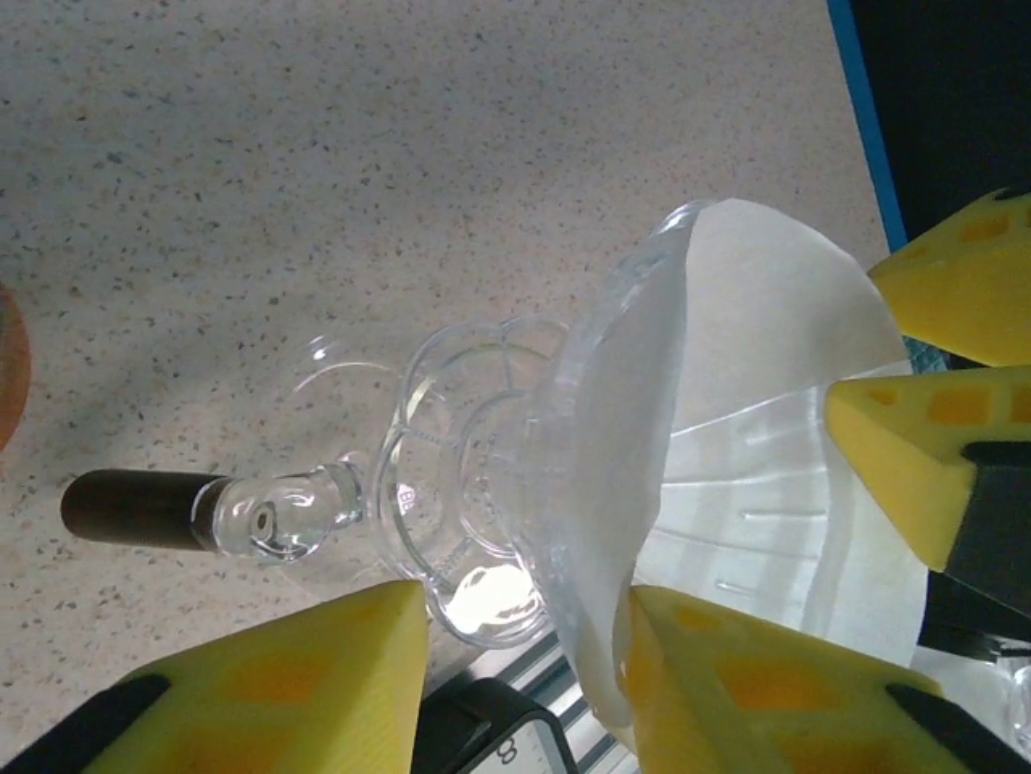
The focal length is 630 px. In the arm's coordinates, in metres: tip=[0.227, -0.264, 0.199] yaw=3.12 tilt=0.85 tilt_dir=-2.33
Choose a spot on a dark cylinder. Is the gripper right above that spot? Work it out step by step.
Dark cylinder: at (137, 508)
Going straight down, the gripper lands at: (523, 616)
Gap right in the image ≈ -0.040 m
Gap up in the image ≈ 0.009 m
Image right, in the arm's axes = (cos(yaw), sin(yaw)) = (cos(3.12), sin(3.12)) = (-1.000, 0.022)
Image up, in the arm's axes = (-sin(yaw), cos(yaw)) = (-0.022, -1.000)
Move = gap right · image right + gap up · image up = -0.040 · (-1.000, 0.022) + 0.009 · (-0.022, -1.000) = (0.040, -0.010) m
Target = tip + move = (0.227, -0.264) + (0.040, -0.010) = (0.267, -0.274) m
Length of the move = √(0.040² + (-0.010)²) = 0.041 m
Lined up (within 0.02 m)? 0.041 ≥ 0.02, so no
